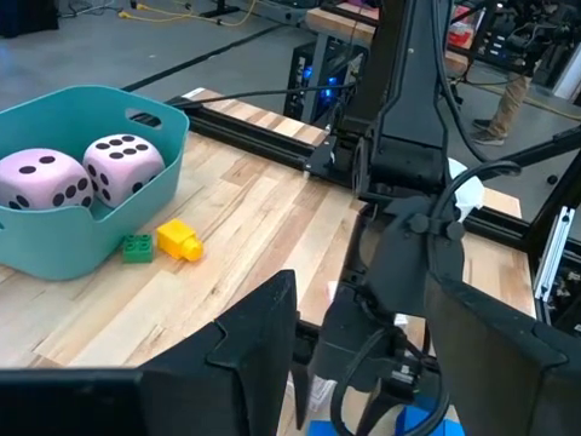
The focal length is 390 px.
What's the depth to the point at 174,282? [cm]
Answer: I'd say 49.3 centimetres.
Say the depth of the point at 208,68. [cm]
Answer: Estimated at 322.0 centimetres.
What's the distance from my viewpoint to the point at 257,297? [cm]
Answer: Maybe 8.7 centimetres.
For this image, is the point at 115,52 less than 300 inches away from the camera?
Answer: yes
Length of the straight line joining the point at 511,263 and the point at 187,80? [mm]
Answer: I get 2809 millimetres.
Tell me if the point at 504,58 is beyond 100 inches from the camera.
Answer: no
